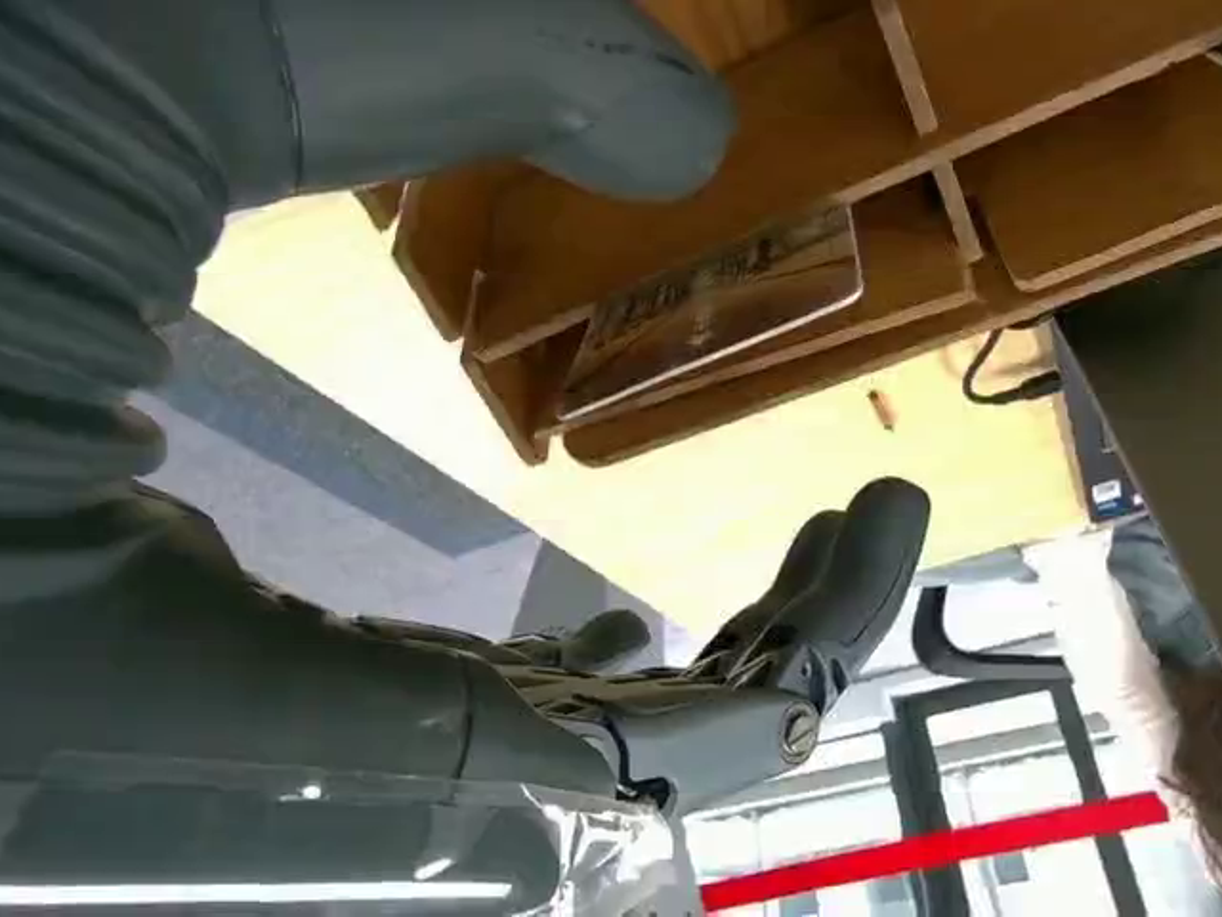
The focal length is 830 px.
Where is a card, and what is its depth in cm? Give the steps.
Position in the image: (716, 304)
Endpoints: (566, 375), (856, 244)
Apparent size = sqrt((856 - 566)^2 + (375 - 244)^2) = 318 px
Real size ≈ 5.7 cm
Distance = focal length * real size / apparent size = 830 * 5.7 / 318 = 14.9 cm
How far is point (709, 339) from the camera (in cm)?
13.6
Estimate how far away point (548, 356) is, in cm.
19.8
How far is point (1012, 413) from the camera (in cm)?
45.6
